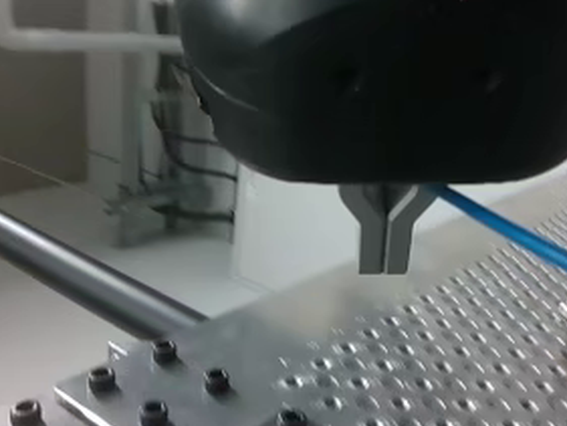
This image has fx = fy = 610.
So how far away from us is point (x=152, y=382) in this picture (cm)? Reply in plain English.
The distance from the camera to point (x=152, y=382) is 24 cm.
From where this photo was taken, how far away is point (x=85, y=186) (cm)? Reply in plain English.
The distance from the camera to point (x=85, y=186) comes out to 268 cm.
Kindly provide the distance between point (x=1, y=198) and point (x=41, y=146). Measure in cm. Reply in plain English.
The estimated distance from point (x=41, y=146) to point (x=1, y=198) is 27 cm.
